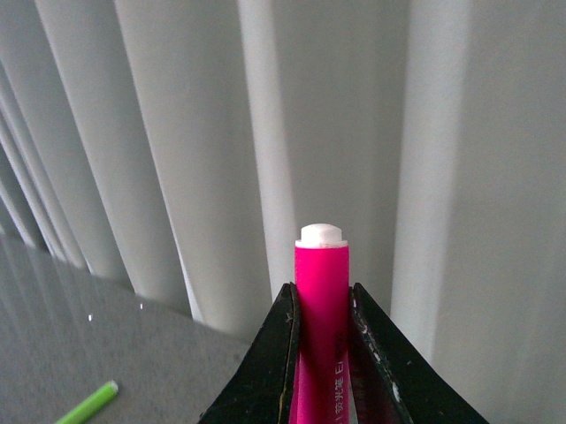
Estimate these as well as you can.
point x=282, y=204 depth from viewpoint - 316 mm
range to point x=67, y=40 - 391 mm
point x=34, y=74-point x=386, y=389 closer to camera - point x=386, y=389
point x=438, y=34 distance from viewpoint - 199 mm
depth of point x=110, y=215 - 506 mm
